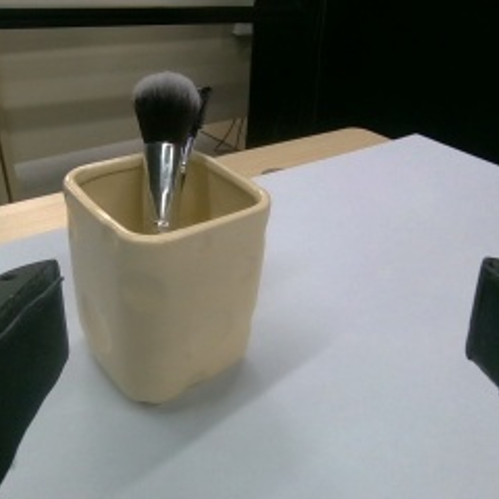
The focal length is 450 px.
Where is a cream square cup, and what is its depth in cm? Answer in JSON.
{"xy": [167, 285], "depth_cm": 19.0}
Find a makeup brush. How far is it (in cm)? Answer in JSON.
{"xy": [167, 98], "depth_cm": 22.4}
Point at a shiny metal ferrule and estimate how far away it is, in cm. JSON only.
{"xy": [163, 152], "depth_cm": 23.1}
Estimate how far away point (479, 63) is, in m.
1.01
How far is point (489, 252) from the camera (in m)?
0.40
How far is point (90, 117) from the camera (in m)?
1.51
